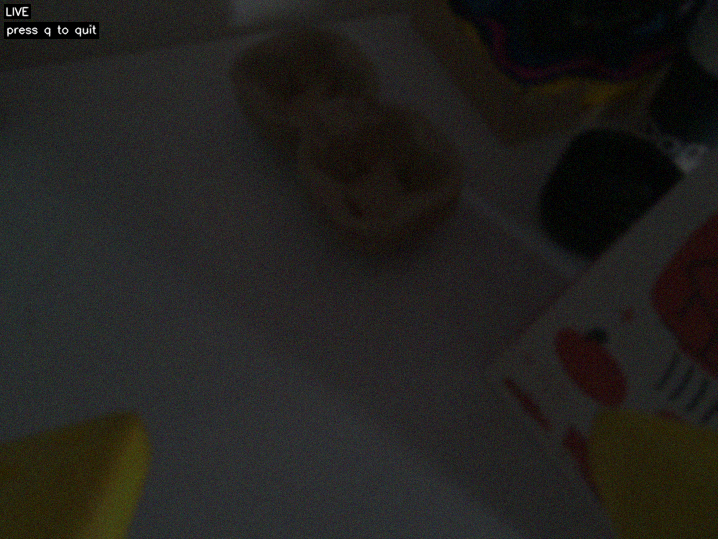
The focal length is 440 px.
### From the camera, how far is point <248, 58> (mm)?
Roughly 356 mm

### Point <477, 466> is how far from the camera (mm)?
Roughly 274 mm

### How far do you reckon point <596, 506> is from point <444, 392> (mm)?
Roughly 108 mm

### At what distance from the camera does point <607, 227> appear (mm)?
Roughly 302 mm

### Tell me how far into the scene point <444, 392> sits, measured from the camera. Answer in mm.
Roughly 296 mm

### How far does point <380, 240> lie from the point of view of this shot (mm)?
Roughly 290 mm

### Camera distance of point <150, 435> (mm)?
Roughly 280 mm

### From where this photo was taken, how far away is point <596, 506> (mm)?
Roughly 259 mm

